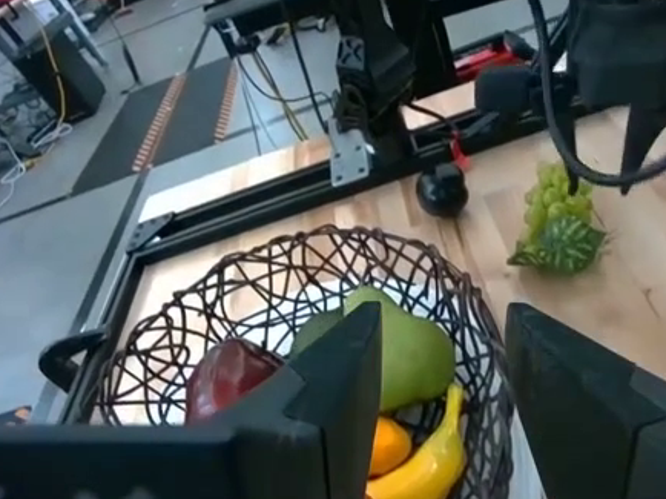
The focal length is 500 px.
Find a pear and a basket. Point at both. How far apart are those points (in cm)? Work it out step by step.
Pear: pixel (418, 347), depth: about 32.9 cm
Basket: pixel (284, 280), depth: about 53.8 cm
Difference in the image plane: about 13.9 cm
Depth difference = 53.8 - 32.9 = 20.9 cm
Straight-line distance = sqrt(difference in the image plane^2 + depth difference^2) = sqrt(13.9^2 + 20.9^2) = 25.1 cm
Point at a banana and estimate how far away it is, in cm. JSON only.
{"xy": [415, 485], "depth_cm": 30.3}
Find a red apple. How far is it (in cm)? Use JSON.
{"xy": [237, 364], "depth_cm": 37.4}
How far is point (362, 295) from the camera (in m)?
0.363
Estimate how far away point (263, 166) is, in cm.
73.0
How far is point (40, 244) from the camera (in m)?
2.570
